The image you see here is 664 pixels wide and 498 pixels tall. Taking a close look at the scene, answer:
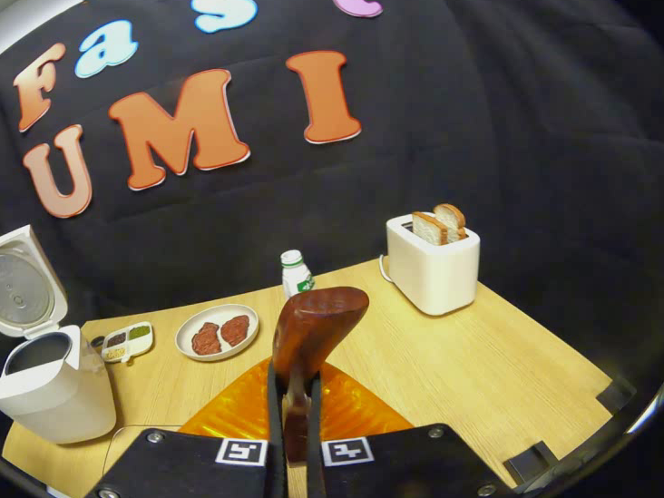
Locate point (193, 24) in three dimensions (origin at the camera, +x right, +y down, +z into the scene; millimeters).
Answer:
(-360, -717, 498)

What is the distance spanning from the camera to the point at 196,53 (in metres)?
0.543

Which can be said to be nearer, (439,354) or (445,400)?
(445,400)

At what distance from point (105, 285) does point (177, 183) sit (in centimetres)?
48.2

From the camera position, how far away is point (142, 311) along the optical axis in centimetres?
80.4

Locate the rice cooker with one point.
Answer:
[51,389]

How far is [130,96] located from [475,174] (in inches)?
43.65

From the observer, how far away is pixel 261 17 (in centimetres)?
54.1

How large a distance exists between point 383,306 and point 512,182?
0.639 meters

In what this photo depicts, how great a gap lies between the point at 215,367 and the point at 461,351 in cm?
45.4

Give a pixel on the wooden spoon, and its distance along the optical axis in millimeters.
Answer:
[312,330], 96 millimeters

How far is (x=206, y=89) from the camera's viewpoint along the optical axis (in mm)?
599

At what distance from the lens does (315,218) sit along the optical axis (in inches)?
32.68

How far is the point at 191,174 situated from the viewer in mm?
685

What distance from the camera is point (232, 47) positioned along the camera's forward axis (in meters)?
0.566

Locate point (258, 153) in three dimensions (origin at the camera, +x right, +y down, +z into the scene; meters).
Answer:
(-0.191, -0.290, 0.715)

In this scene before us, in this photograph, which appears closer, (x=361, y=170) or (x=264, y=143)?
(x=264, y=143)

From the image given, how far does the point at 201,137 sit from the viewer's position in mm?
652

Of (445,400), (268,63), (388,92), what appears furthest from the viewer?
(388,92)
